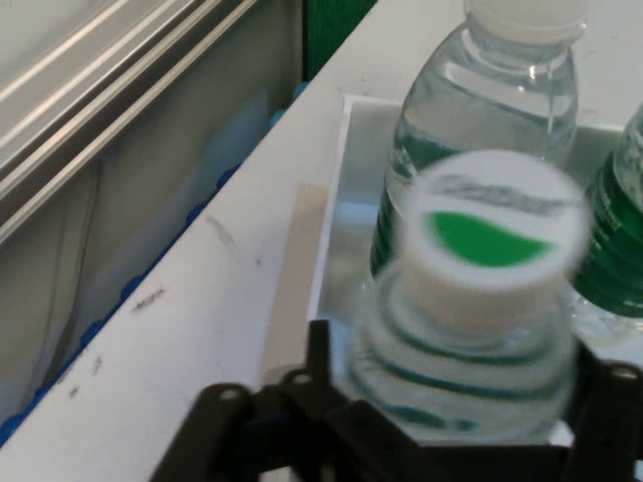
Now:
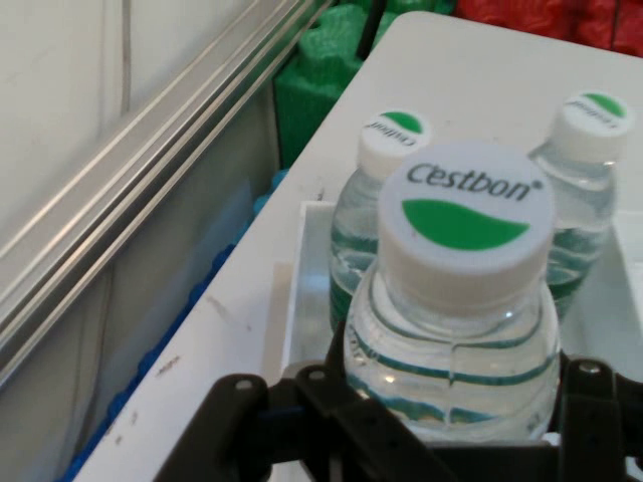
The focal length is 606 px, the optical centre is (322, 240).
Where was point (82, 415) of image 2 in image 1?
[57, 338]
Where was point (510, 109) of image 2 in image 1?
[611, 18]
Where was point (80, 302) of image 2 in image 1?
[58, 210]
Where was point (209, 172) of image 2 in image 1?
[222, 73]
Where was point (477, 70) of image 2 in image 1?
out of view
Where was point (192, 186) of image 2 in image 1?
[201, 87]
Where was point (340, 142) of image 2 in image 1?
[392, 37]
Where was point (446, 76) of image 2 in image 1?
out of view
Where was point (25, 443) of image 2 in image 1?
out of view
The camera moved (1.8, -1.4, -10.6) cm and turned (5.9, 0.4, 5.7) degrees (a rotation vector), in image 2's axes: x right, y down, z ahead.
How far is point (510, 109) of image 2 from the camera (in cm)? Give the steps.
Same point in image 1: (611, 18)
Lens distortion: small
With the camera's turn undone = (611, 18) rotated by (-5.9, -0.4, -5.7) degrees = (577, 61)
Shift in x = 577 - 510 = 67 px
Pixels from centre = 577 - 322 = 255 px
Depth = (focal length · move right - pixels from centre · move ahead) / shift = (606 · 1.8 - 255 · (-10.6)) / 67 = (1090.8 - (-2703)) / 67 = 3793.8 / 67 = 56.6 cm
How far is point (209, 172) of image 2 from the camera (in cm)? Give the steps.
Same point in image 1: (222, 73)
Lens distortion: small
With the camera's turn undone = (222, 73) rotated by (-5.9, -0.4, -5.7) degrees = (207, 149)
Shift in y = 149 - 172 = -23 px
Pixels from centre = 149 - 240 = -91 px
Depth = (focal length · move down - pixels from centre · move ahead) / shift = (606 · (-1.4) - (-91) · (-10.6)) / (-23) = (-848.4 - 964.6) / (-23) = -1813 / (-23) = 78.8 cm
